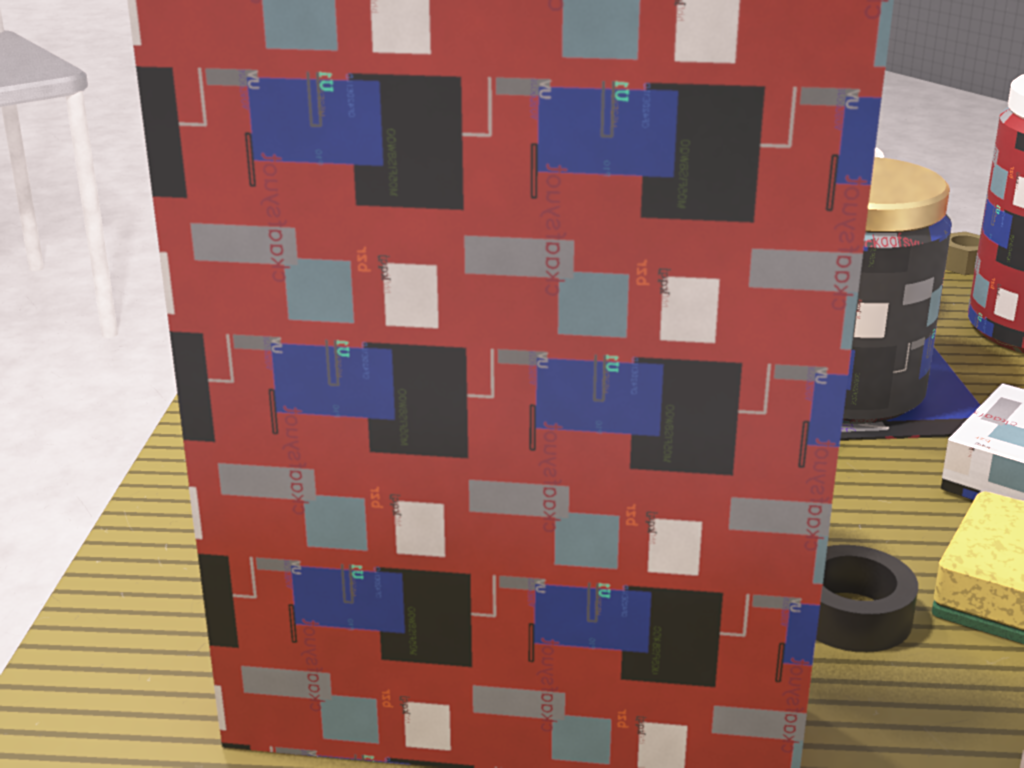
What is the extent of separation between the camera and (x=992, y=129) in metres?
3.511

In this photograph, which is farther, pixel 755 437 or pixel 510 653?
pixel 510 653

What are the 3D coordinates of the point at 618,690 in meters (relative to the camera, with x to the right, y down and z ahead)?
(0.036, 0.103, 0.461)

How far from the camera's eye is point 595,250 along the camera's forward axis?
1.281 ft

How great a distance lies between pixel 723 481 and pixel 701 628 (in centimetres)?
5.6

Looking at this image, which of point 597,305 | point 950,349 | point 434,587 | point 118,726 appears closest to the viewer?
point 597,305

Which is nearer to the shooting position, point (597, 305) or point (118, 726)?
point (597, 305)

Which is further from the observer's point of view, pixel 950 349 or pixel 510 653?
pixel 950 349

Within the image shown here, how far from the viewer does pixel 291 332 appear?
1.363 ft

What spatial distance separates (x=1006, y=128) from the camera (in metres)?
0.755

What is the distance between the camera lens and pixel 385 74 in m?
0.375

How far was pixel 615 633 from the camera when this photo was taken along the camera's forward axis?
0.450 meters

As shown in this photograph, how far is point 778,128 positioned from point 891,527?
1.011 ft

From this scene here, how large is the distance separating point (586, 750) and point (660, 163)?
0.212 metres

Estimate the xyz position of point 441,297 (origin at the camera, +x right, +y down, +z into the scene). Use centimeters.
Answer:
(-2.1, -2.5, 40.4)

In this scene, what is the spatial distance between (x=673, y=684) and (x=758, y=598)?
4.5cm

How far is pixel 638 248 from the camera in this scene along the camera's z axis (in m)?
0.389

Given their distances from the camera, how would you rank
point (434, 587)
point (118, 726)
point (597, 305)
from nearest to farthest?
point (597, 305) → point (434, 587) → point (118, 726)

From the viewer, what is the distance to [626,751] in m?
0.472

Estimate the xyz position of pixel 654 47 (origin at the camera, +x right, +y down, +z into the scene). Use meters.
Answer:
(0.038, -0.089, 0.363)

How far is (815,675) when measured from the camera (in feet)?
1.747

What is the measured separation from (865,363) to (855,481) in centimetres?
6.4

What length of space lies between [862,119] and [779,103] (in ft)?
0.073
